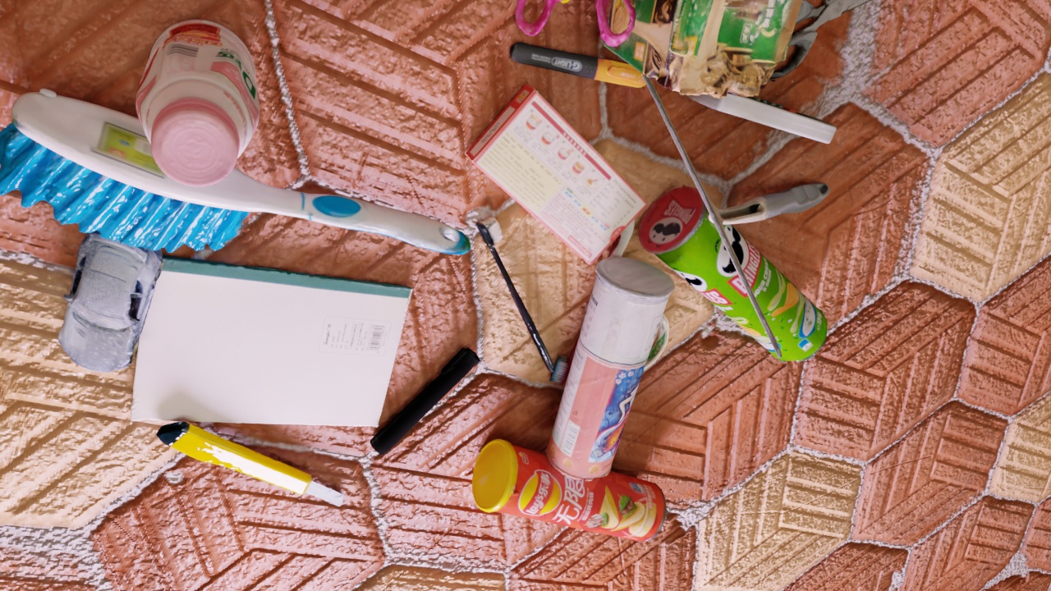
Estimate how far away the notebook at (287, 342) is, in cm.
64.0
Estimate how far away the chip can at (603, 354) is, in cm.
71.6
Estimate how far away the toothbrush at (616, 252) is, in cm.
72.6
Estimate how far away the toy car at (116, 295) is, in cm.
55.8
